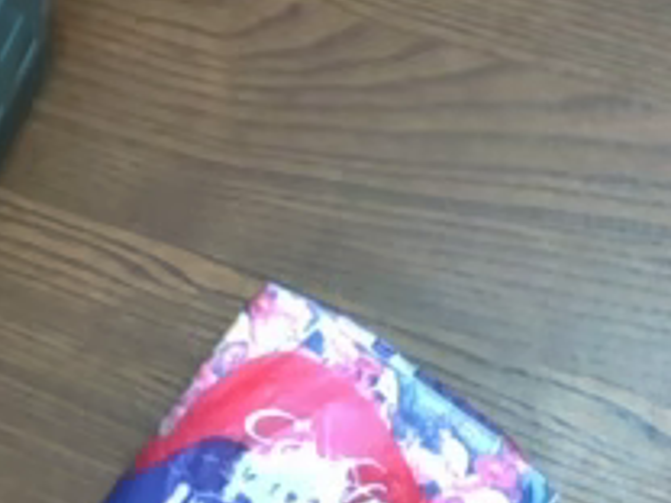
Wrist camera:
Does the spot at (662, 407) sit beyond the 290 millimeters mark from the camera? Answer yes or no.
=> yes
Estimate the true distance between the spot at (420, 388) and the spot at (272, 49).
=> Somewhere around 175 millimeters.
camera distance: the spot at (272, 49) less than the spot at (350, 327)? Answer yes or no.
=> no
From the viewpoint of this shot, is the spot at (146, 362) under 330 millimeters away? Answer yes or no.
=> no
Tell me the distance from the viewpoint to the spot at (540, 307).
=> Close to 437 millimeters.
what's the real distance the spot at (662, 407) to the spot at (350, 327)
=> Straight line: 133 millimeters.
